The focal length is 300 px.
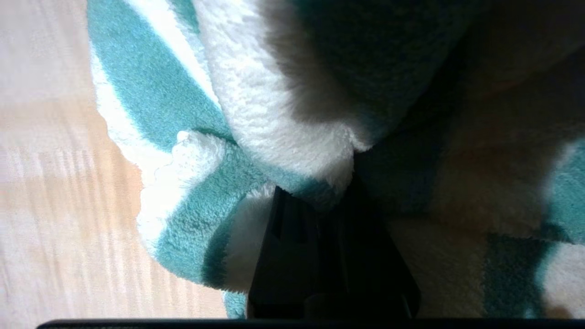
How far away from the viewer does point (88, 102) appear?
10.1 centimetres

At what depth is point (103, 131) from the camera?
0.106 m

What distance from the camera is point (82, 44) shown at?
0.308 feet

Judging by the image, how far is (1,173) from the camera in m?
0.122

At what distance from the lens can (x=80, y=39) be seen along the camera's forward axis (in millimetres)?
93
